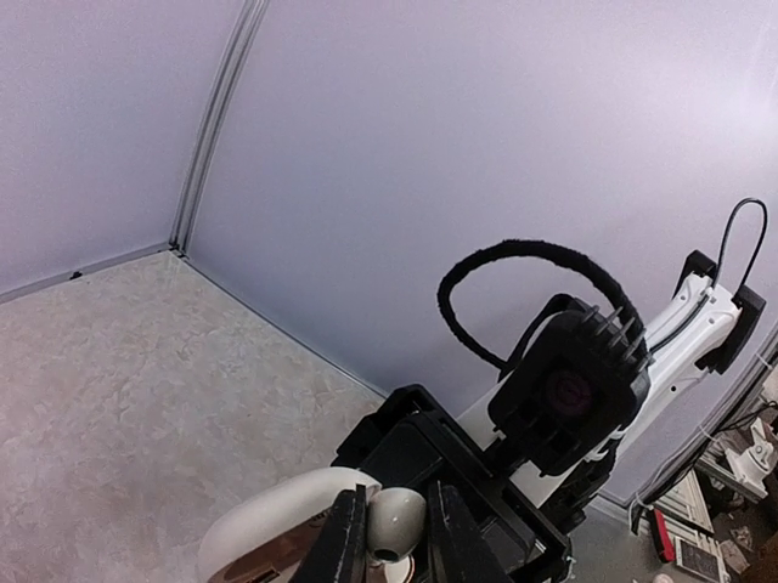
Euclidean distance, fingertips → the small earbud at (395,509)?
1.0 cm.
